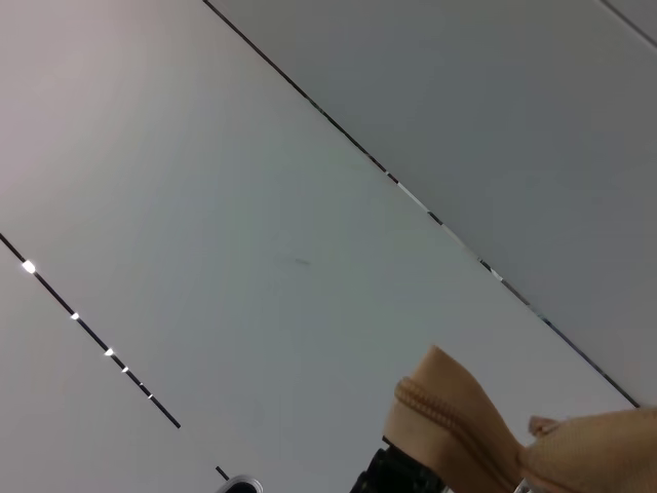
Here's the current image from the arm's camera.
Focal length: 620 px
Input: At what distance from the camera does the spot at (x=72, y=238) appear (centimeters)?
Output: 75.7 cm
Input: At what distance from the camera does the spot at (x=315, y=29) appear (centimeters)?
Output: 70.0 cm
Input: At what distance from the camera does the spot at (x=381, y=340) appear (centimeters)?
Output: 76.0 cm
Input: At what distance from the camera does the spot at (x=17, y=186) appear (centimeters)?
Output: 76.6 cm
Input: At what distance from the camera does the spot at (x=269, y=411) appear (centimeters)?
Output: 73.1 cm
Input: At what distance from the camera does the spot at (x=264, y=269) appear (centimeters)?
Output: 76.7 cm
